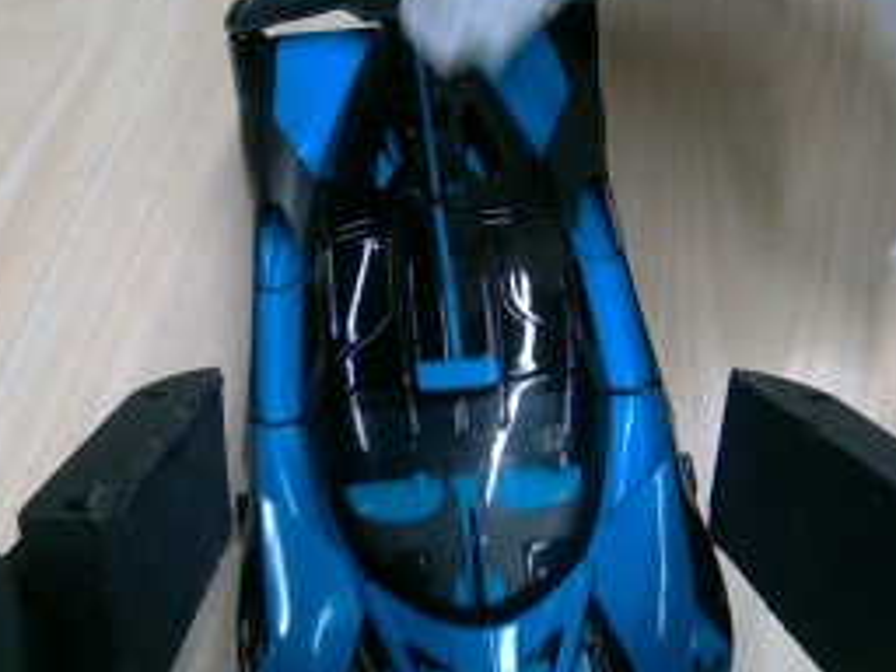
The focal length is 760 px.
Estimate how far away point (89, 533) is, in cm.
6.5
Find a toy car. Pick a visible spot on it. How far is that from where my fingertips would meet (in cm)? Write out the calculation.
Where the fingertips would meet: pixel (470, 418), depth ≈ 11.4 cm
Toy car: pixel (484, 621), depth ≈ 8.5 cm
Forward = object depth − fingertip depth = 8.5 − 11.4 = -2.9 cm
Right of the fingertips ≈ -0.1 cm
Down from the fingertips ≈ 2.1 cm
Straight-line distance = √(forward² + right² + down²) = √((-2.9)² + (-0.1)² + 2.1²) = 3.6 cm
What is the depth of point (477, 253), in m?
0.098
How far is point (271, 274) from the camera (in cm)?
10.7
